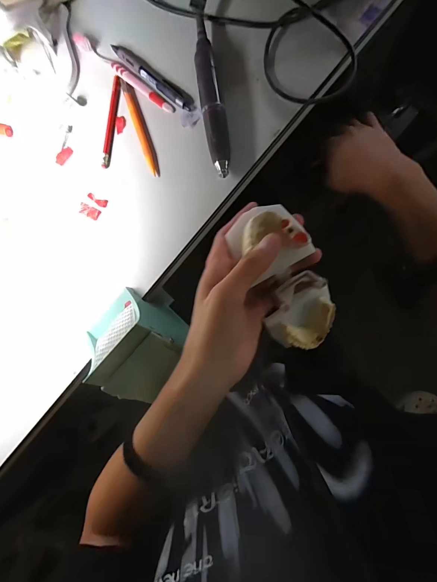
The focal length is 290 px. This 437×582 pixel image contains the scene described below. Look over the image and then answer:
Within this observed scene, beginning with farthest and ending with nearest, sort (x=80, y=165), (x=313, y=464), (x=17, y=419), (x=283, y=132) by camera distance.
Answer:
(x=17, y=419), (x=80, y=165), (x=283, y=132), (x=313, y=464)

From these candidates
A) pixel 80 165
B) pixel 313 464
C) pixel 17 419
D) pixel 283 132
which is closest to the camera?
pixel 313 464

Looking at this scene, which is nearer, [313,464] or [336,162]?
[313,464]

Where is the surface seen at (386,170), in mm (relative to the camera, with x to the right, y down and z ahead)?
(192, -138, 333)

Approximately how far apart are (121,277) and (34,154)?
7.57 inches

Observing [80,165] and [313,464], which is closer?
[313,464]

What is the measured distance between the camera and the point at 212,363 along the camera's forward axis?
0.755ft

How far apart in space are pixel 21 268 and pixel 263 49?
40.8 cm

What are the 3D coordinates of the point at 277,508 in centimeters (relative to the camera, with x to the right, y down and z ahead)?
(4.8, 17.4, 23.2)

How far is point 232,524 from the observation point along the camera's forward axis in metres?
0.253

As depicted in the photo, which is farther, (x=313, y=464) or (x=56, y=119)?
(x=56, y=119)

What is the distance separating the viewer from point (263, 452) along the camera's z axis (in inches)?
11.18

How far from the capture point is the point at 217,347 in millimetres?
227

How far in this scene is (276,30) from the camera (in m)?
0.329

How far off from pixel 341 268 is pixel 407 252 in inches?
3.10

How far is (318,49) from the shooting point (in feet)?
1.185

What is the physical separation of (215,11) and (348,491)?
51.6cm

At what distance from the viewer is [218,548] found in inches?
9.38

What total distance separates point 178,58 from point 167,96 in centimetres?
6.9

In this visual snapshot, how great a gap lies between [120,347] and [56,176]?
0.839 feet

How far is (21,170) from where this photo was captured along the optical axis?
0.381 meters

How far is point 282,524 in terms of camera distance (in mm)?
221

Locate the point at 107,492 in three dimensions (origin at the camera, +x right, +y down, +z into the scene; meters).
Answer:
(-0.120, 0.218, 0.314)
